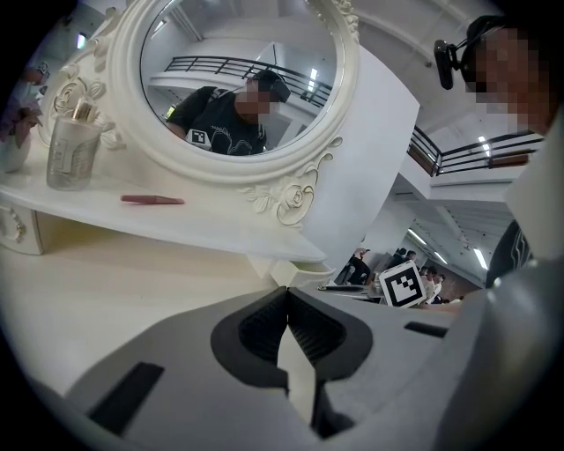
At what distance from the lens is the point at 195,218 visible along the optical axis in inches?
7.27

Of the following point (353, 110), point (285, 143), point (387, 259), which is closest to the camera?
point (285, 143)

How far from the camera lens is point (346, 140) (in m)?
0.57

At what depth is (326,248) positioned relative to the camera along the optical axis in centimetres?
67.8

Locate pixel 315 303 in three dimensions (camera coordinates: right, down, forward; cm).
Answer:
(2.0, 5.2, 7.7)

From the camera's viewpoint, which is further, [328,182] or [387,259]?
[387,259]

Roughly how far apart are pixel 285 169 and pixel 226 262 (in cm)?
24.0

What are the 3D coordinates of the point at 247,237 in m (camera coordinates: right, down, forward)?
(-0.065, 0.024, 0.230)

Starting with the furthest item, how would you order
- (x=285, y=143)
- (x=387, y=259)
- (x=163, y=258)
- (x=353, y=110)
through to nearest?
(x=387, y=259)
(x=353, y=110)
(x=285, y=143)
(x=163, y=258)

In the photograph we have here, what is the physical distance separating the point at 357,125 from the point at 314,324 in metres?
0.83

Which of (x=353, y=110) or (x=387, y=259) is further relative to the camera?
(x=387, y=259)

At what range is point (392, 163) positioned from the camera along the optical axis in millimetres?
579

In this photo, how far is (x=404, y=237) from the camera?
10.990ft

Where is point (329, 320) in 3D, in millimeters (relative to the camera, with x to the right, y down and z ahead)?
(25, 53, 61)

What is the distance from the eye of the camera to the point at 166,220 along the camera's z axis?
0.13 meters

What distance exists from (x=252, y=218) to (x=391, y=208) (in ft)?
14.26

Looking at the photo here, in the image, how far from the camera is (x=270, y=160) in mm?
253

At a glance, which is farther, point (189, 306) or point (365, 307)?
point (189, 306)

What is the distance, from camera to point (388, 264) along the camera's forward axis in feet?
10.55

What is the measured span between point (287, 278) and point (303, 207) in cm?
22.1

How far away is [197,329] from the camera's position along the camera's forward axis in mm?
47

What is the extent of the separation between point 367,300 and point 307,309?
0.595 feet

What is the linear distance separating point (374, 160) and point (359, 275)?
250.8 cm
